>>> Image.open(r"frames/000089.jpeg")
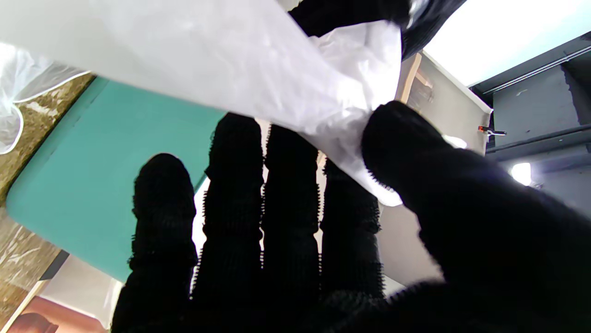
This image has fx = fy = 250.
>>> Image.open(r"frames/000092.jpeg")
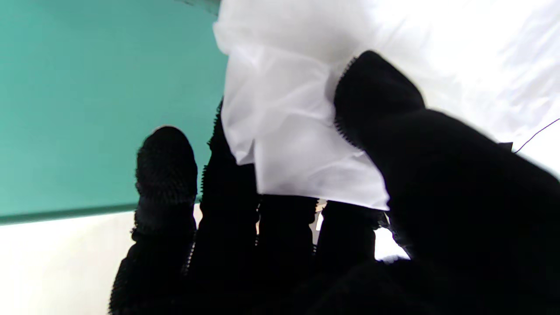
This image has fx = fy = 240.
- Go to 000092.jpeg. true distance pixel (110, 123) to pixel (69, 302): 21.7 inches
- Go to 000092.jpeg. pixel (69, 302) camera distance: 18.3 inches
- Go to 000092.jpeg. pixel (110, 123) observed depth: 5.2 inches
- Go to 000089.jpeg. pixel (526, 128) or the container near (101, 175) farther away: pixel (526, 128)
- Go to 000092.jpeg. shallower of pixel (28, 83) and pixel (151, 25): pixel (28, 83)
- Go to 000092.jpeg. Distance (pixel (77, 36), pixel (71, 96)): 1.2 inches
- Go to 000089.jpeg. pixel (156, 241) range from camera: 3.6 inches
